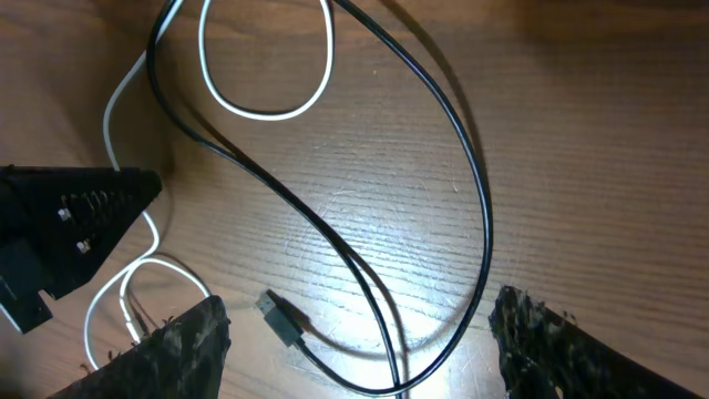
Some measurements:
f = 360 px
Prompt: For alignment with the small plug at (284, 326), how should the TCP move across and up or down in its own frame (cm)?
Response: Left 4.8 cm and down 11.7 cm

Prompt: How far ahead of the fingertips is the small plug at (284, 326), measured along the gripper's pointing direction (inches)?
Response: 4.8 in

